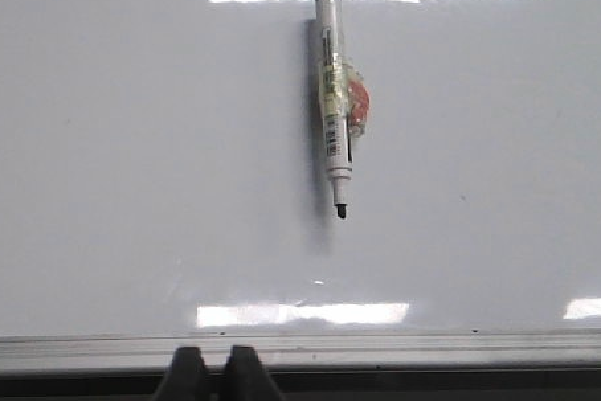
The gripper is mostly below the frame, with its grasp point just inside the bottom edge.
(1) How far do the fingertips need to slide left or right to match up with the whiteboard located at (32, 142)? Use a full sentence.
Solution: The left-right offset of the whiteboard with respect to the end effector is 9.8cm to the left.
(2) vertical gripper-frame offset to the marker? Use a full sentence.
Solution: In the gripper's frame, the marker sits relative to its pointing line, up or down, at 0.1cm up.
(3) Along the approach direction, how far is the marker past the fingertips? Use a full sentence.
Solution: The marker lies ahead of the gripper tips, along the gripper axis, by 25.5cm.
(4) how far do I still have to push forward to be even with the whiteboard
Use a full sentence.
Solution: In the gripper's forward direction, the gap from the tips to the whiteboard measures 25.5cm.
